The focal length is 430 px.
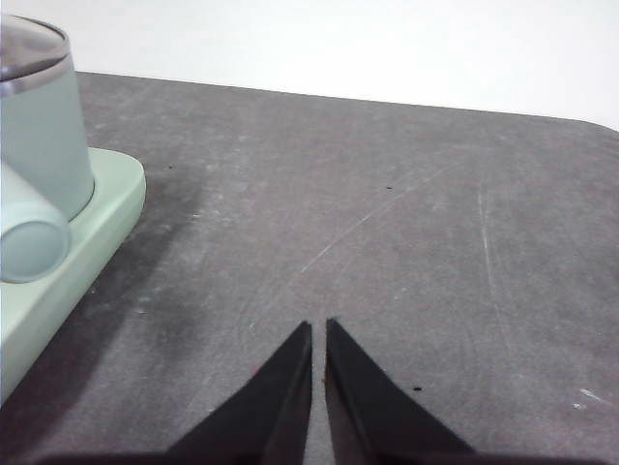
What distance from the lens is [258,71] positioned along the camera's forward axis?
2.210 ft

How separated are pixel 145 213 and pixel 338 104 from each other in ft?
1.268

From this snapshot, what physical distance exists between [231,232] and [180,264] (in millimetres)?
54

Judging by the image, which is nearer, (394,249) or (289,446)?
(289,446)

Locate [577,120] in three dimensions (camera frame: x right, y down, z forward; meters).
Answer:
(0.416, -0.177, 0.700)

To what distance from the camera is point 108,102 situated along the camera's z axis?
579 mm

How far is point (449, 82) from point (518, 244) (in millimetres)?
375

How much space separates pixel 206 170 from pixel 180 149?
0.188 feet

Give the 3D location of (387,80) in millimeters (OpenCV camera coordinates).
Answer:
(108, -231, 674)

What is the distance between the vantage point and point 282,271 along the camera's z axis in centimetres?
32.3

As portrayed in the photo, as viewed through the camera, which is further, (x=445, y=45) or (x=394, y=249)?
(x=445, y=45)

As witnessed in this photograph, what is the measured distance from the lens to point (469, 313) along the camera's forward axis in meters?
0.304

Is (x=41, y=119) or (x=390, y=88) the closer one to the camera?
(x=41, y=119)

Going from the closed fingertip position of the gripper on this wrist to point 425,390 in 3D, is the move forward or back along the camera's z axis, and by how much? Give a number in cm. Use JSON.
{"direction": "forward", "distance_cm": 12.5}

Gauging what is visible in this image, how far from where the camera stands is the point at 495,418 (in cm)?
23.7

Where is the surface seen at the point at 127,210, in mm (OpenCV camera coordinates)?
(-127, -14, 293)

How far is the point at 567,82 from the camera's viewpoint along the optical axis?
0.662 meters

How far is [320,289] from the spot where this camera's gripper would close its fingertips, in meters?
0.188

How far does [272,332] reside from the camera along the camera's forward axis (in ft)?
0.896

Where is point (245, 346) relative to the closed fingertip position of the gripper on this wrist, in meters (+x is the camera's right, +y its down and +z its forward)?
(-0.044, 0.040, 0.139)

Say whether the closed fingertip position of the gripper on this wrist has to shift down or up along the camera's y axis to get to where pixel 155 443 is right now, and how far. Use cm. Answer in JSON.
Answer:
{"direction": "down", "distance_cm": 7.2}

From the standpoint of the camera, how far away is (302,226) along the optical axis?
1.234 feet

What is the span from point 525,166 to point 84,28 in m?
0.650

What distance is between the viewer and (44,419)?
0.700 ft

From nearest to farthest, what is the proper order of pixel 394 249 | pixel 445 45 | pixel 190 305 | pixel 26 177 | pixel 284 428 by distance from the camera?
pixel 284 428, pixel 26 177, pixel 190 305, pixel 394 249, pixel 445 45

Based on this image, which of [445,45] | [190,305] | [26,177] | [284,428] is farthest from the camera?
[445,45]

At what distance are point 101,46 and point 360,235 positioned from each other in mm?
547
